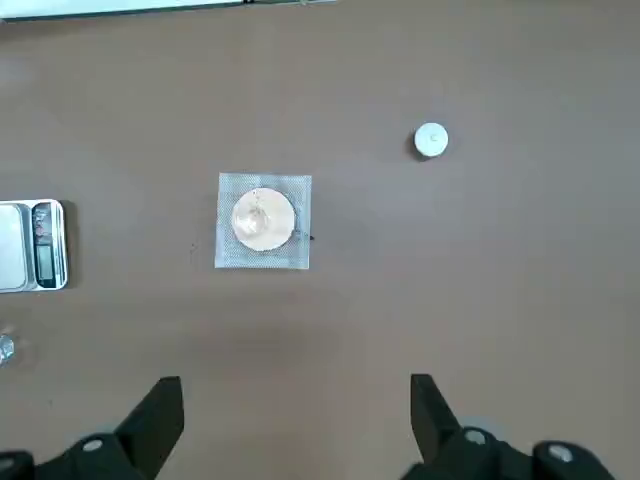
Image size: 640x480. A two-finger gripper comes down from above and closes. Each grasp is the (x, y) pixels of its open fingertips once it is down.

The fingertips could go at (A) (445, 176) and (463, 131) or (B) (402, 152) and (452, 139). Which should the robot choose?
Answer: B

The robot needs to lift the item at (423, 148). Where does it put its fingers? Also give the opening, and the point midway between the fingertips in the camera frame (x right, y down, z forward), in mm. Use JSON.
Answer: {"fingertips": [[412, 127], [441, 159]], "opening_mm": 70, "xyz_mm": [171, -159, 625]}

